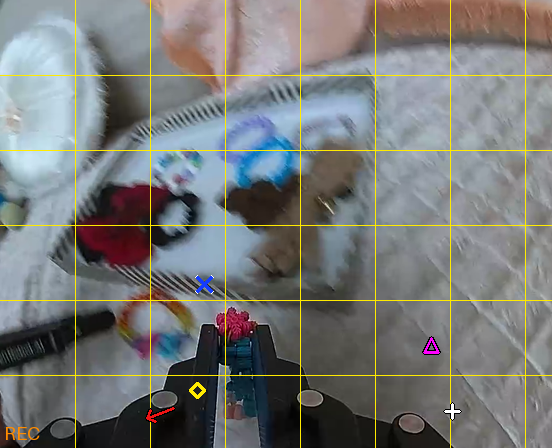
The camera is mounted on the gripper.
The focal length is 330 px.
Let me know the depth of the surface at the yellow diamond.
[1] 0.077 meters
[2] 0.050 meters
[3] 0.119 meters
[1]
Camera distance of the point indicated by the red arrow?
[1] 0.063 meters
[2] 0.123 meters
[1]
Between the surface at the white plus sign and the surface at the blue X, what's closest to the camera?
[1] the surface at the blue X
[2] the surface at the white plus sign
[2]
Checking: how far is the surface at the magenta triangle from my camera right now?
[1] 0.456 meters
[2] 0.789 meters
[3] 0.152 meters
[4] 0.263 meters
[3]
